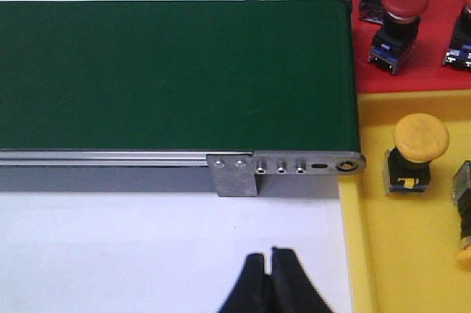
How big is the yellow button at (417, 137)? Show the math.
Physical size ≈ 3.6 cm
Endpoints: (395, 145), (446, 128)
Apparent size = √((446 − 395)² + (145 − 128)²) = 54 px
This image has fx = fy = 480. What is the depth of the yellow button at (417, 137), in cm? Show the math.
Distance from the camera = focal length × physical size ÷ apparent size = 480 × 3.6 ÷ 54 = 32.0 cm
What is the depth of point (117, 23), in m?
0.403
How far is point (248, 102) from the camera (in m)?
0.361
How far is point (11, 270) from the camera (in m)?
0.379
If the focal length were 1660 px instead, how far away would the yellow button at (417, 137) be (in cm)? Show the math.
Distance from the camera = focal length × physical size ÷ apparent size = 1660 × 3.6 ÷ 54 = 110.7 cm
